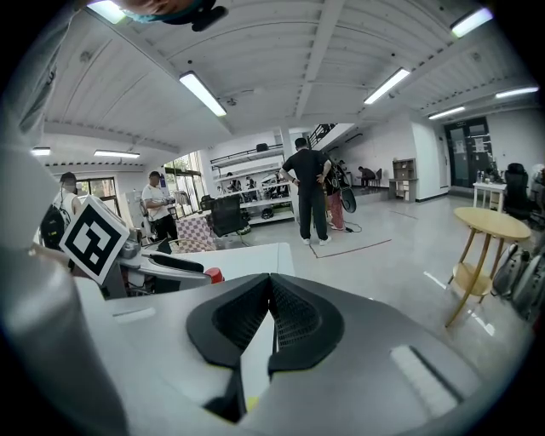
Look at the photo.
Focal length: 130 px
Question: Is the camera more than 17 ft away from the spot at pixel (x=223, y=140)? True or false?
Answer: false

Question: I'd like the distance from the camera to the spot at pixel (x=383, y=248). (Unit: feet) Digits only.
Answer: 5

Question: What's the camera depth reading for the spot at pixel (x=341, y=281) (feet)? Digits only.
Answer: 4

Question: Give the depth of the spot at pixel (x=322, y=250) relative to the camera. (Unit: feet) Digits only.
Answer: 6

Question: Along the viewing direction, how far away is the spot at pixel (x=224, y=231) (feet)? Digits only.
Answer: 7

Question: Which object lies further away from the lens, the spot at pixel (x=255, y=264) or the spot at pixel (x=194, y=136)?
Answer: spot at pixel (x=194, y=136)

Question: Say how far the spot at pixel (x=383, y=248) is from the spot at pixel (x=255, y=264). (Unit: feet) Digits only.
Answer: 6

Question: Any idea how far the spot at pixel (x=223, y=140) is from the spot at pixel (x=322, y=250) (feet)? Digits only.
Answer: 13

